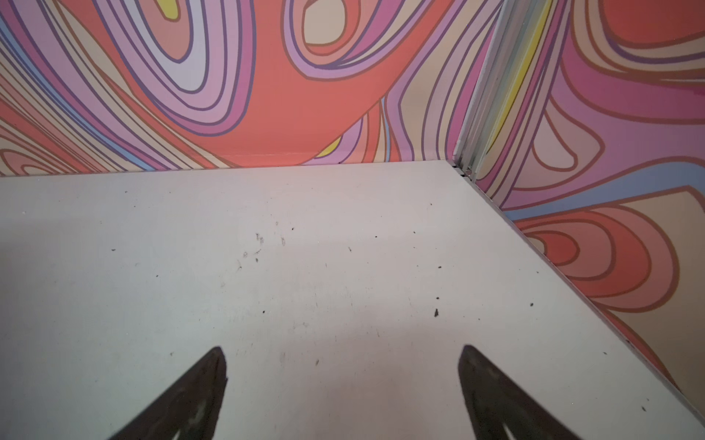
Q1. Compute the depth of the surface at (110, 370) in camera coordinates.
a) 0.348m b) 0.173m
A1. b)

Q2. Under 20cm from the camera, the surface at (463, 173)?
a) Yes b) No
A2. b)

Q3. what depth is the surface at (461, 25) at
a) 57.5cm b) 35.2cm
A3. b)

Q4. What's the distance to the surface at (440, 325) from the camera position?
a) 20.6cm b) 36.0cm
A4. a)

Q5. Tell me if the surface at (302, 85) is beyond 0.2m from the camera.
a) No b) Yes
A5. b)

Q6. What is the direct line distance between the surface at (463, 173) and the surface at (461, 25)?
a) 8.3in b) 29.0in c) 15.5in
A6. a)

